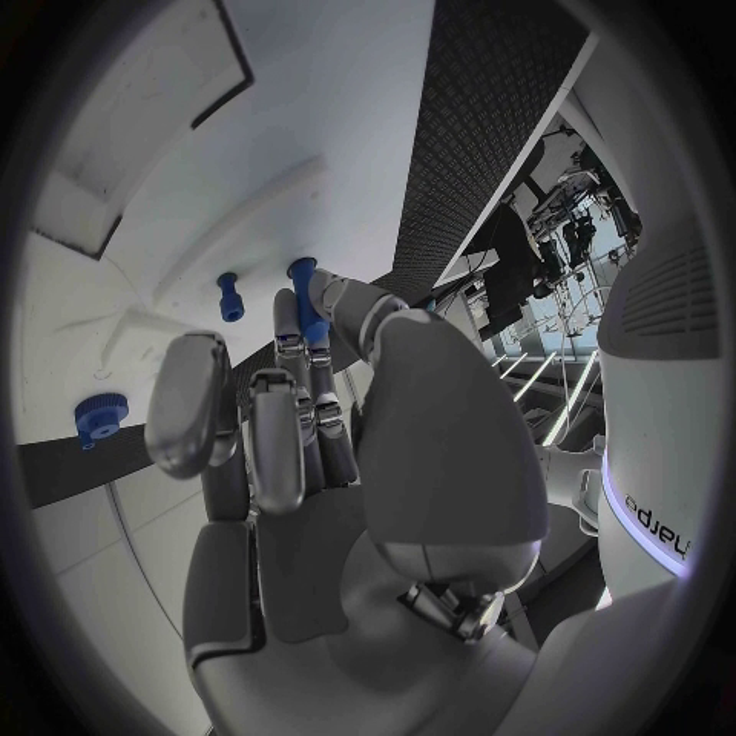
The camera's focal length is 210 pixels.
[request] What depth would a depth sensor at the camera report for the spot at pixel (305, 164)?
[reply] Around 7.1 cm.
[request] ok so the spot at pixel (400, 258) and the spot at pixel (333, 180), which one is further away from the camera in this shot
[reply] The spot at pixel (400, 258).
[request] Depth of the spot at pixel (505, 160) from the viewer?
[reply] Around 12.0 cm.
